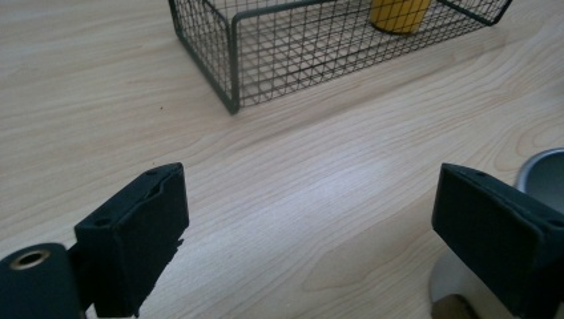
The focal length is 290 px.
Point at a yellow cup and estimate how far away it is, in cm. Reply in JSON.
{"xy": [401, 15], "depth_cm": 31.9}
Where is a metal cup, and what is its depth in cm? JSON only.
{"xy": [542, 177], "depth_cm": 12.0}
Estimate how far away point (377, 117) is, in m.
0.247
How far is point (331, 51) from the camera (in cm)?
30.8
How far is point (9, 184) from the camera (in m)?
0.187
